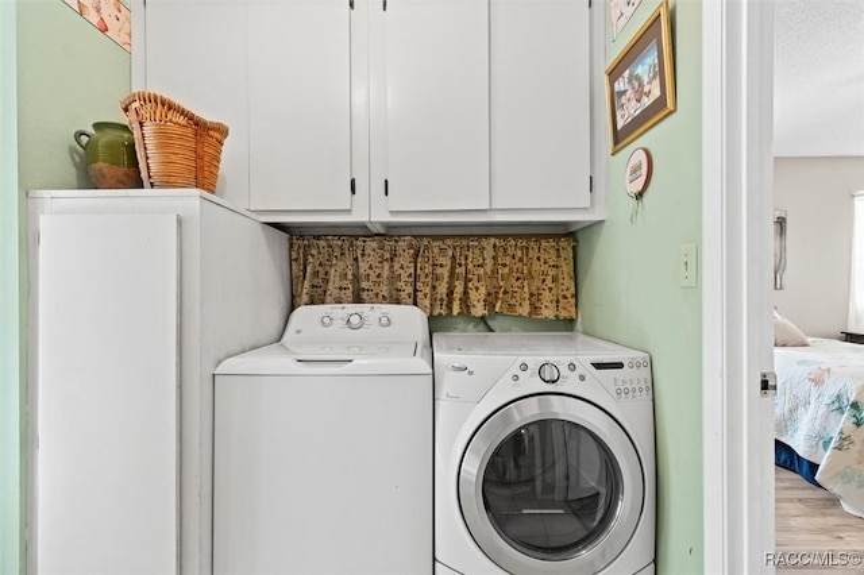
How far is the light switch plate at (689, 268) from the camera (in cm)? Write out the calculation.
Edges: (688, 244), (688, 288)
Actual span ≈ 11.4 cm
Span in the image = 288 − 244 = 44 px
Focal length ≈ 440 px
Depth = focal length × actual span / span in the image = 440 × 11.4 / 44 = 114.0 cm
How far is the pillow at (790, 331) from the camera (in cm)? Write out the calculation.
Edges: (775, 309), (776, 346)
Actual span ≈ 27.5 cm
Span in the image = √((776 − 775)² + (346 − 309)²) = 37 px
Depth = focal length × actual span / span in the image = 440 × 27.5 / 37 = 327.0 cm
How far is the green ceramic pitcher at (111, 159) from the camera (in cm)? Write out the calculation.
Edges: (75, 142), (134, 142)
Actual span ≈ 18.2 cm
Span in the image = 134 − 75 = 59 px
Depth = focal length × actual span / span in the image = 440 × 18.2 / 59 = 135.7 cm
